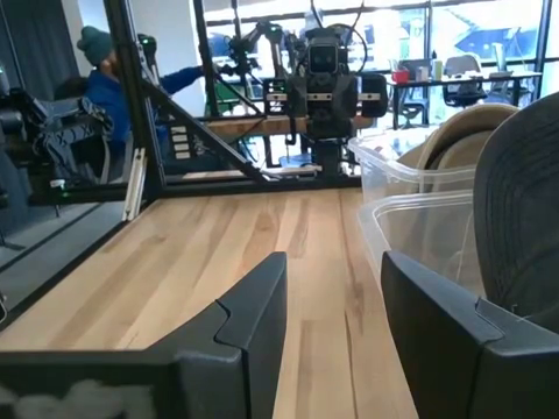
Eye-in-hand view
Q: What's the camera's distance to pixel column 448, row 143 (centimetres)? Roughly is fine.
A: Estimated at 32cm.
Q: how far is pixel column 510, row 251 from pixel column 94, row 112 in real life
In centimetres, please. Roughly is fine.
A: Just about 89cm.
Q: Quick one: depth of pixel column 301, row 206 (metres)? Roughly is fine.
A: Somewhere near 0.67m.
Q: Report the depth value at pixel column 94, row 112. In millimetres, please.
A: The depth is 877mm.
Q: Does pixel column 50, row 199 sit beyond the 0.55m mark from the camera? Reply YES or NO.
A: YES.
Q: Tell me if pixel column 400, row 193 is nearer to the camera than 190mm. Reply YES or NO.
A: NO.
